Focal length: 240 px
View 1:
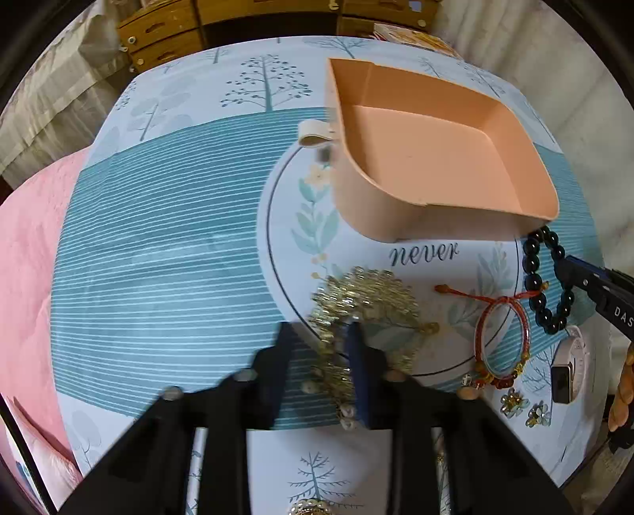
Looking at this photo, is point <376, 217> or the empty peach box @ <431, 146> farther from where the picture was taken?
the empty peach box @ <431, 146>
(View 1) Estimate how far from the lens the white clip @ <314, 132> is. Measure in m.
~0.130m
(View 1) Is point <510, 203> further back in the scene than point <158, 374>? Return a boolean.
true
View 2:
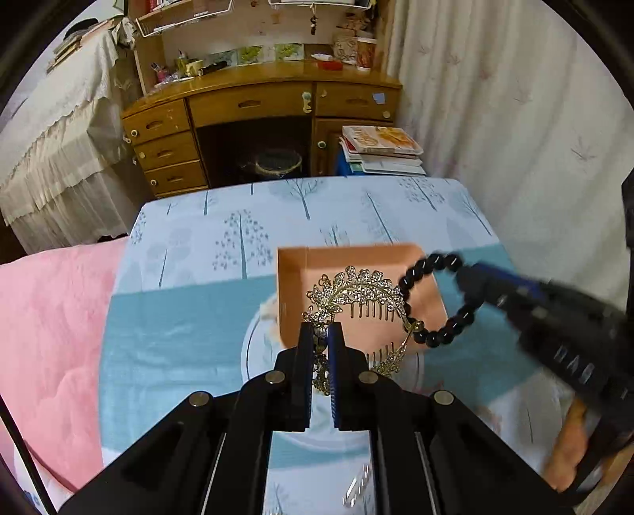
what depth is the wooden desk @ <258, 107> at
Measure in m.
~0.775m
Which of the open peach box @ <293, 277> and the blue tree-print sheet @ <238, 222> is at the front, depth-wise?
the open peach box
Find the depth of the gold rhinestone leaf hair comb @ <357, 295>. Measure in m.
~0.151m
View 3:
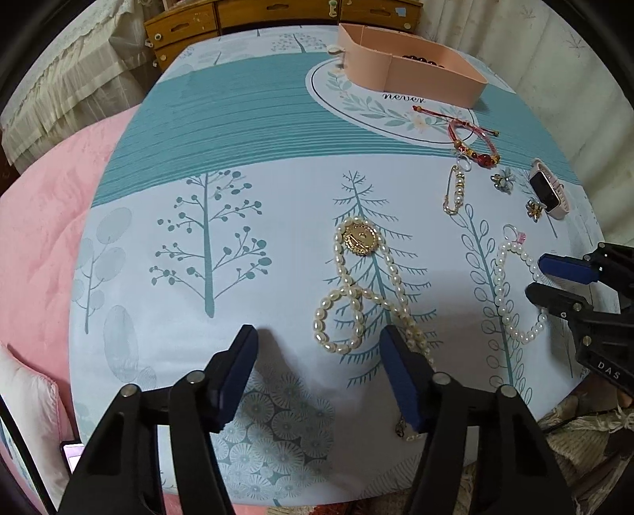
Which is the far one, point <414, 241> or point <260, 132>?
point <260, 132>
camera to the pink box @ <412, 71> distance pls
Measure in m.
~0.176m
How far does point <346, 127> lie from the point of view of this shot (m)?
~0.180m
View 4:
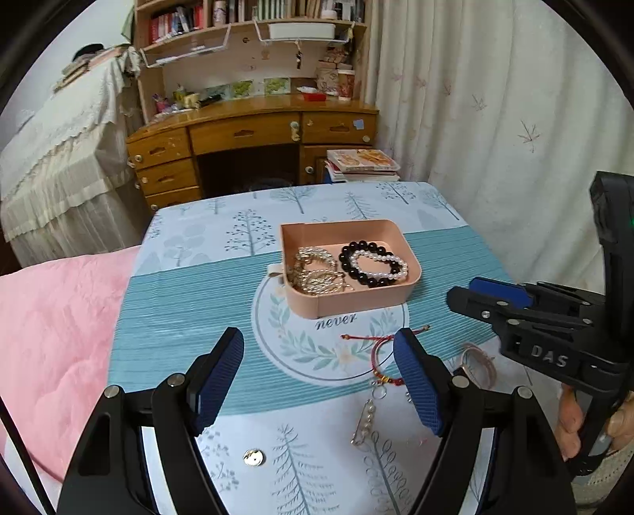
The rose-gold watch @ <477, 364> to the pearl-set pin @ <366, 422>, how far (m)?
~0.167m
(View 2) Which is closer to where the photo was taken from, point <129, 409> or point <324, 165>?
point <129, 409>
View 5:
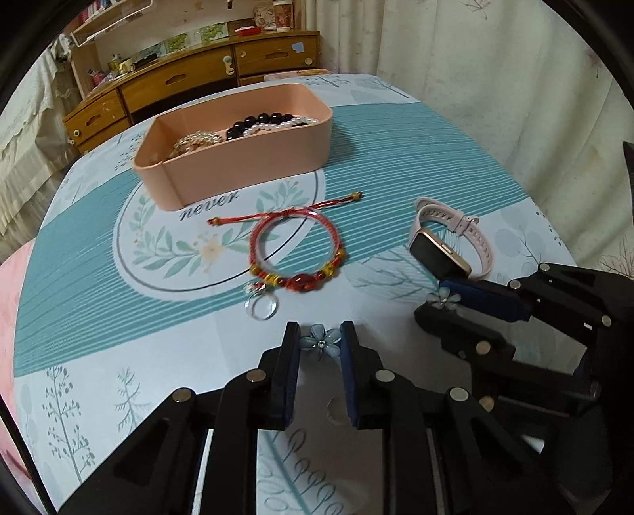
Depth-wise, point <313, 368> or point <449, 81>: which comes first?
point <313, 368>
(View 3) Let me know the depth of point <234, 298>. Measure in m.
~0.133m
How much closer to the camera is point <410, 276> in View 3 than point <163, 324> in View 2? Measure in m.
0.124m
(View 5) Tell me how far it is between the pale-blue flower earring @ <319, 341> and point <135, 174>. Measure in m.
~0.279m
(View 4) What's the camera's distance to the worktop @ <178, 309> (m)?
~0.301m
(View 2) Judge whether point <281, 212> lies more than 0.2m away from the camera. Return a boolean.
true
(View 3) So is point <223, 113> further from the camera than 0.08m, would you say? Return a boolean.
true
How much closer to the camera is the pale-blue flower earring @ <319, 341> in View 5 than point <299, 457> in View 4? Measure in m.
0.064m
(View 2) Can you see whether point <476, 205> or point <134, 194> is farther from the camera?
point <134, 194>
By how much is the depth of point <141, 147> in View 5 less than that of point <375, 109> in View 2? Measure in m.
0.651m
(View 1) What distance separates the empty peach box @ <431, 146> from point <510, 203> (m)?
~0.087m
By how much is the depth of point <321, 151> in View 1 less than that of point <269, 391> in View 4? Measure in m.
0.077m
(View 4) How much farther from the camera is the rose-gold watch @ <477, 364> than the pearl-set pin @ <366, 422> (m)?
~0.035m
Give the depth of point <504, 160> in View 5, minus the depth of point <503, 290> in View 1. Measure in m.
0.171m
